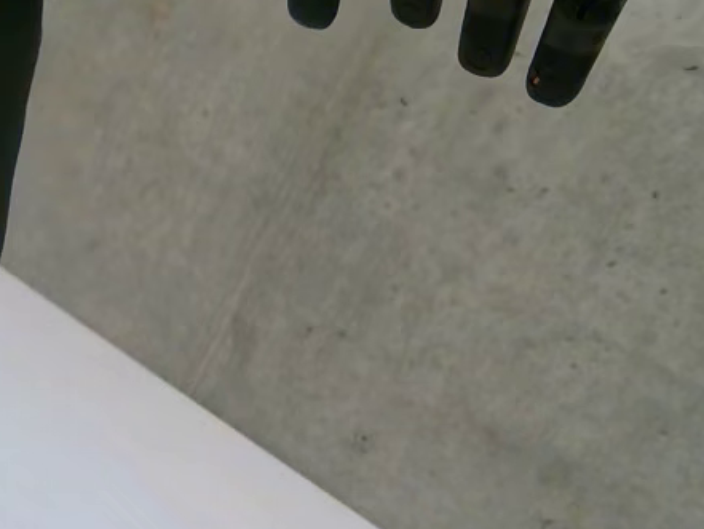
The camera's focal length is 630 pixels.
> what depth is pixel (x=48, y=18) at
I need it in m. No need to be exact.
roughly 0.80 m
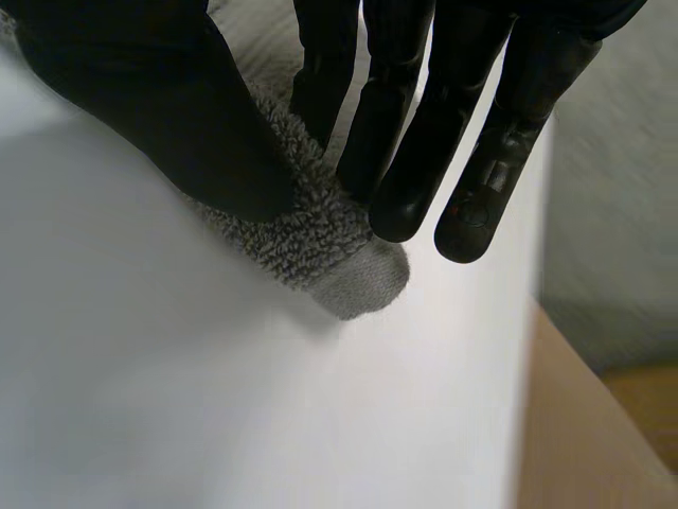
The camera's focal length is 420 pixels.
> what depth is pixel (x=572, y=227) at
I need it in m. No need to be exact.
roughly 0.72 m
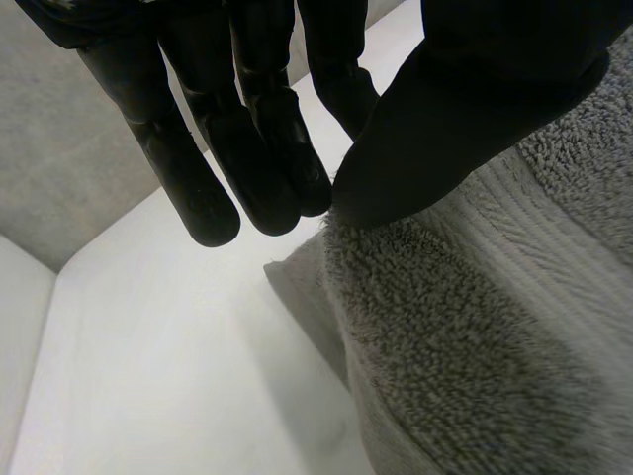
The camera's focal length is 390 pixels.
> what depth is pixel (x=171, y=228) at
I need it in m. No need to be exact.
roughly 0.52 m
